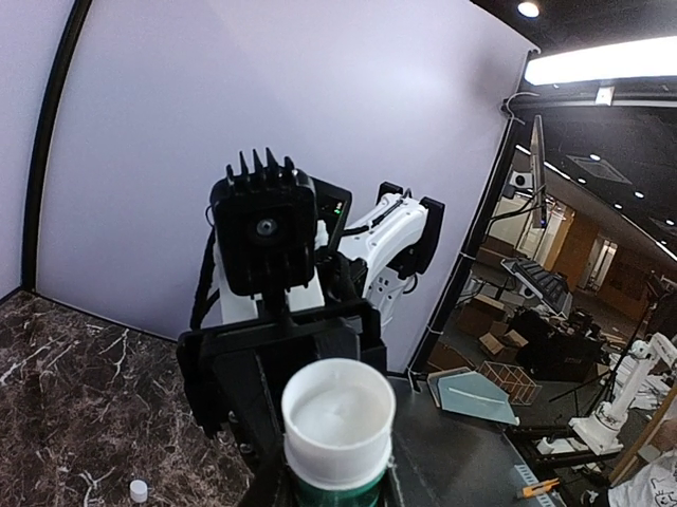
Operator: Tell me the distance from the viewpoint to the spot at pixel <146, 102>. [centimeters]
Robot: 63.6 centimeters.
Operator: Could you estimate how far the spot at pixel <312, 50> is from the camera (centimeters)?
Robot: 65.0 centimeters.
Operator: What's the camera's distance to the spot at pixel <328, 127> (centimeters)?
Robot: 70.2 centimeters.
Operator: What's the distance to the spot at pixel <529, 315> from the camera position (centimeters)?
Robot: 336.6 centimeters.
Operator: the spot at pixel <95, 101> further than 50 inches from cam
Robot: No.
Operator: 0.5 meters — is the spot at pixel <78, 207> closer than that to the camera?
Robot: No.
